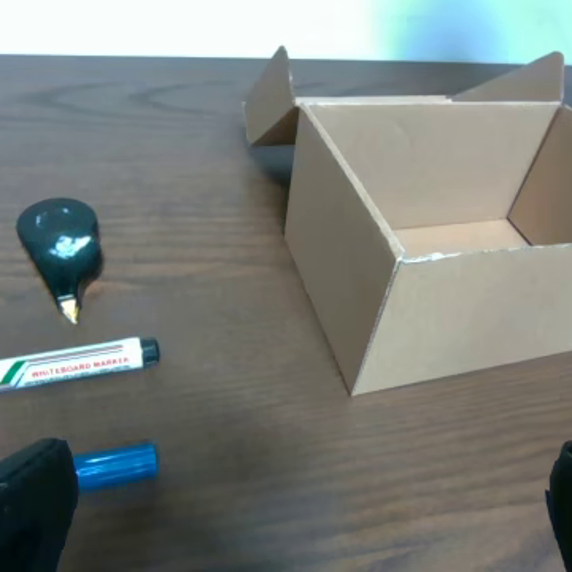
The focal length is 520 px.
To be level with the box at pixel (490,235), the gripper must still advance 12.0 inches.
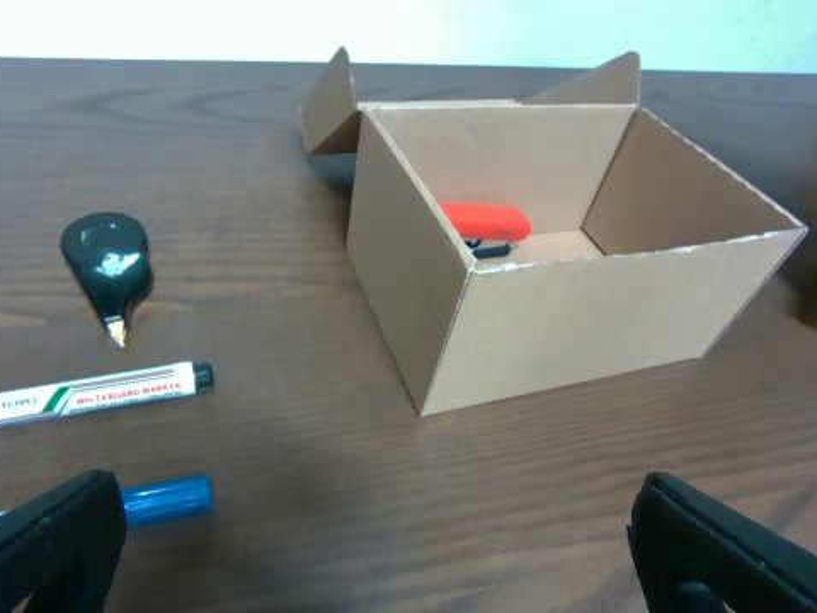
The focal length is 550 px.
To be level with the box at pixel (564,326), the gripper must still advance 6.1 inches.
